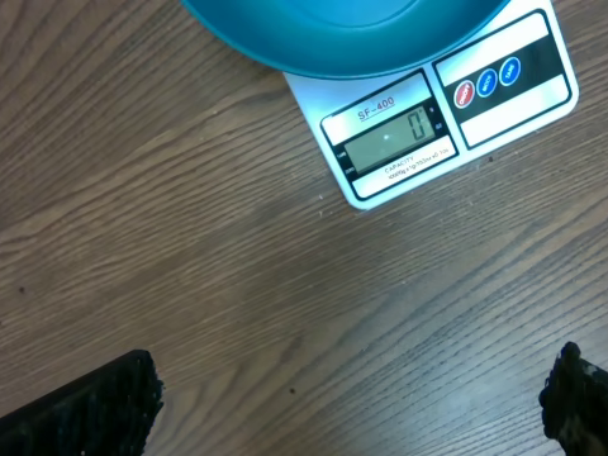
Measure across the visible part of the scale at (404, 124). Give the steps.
Actual size ≈ 15.3 cm
Opposite edges: (319, 144), (568, 63)
Size in pixels = √((568 − 319)² + (144 − 63)²) = 262 px
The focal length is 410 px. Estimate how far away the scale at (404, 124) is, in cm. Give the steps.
Distance from the camera = focal length × actual size / size in pixels = 410 × 15.3 / 262 = 23.9 cm
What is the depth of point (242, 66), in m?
0.262
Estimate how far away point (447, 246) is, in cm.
27.6
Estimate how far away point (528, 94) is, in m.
0.241
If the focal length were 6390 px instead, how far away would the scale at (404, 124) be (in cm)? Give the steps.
Distance from the camera = focal length × actual size / size in pixels = 6390 × 15.3 / 262 = 373.2 cm
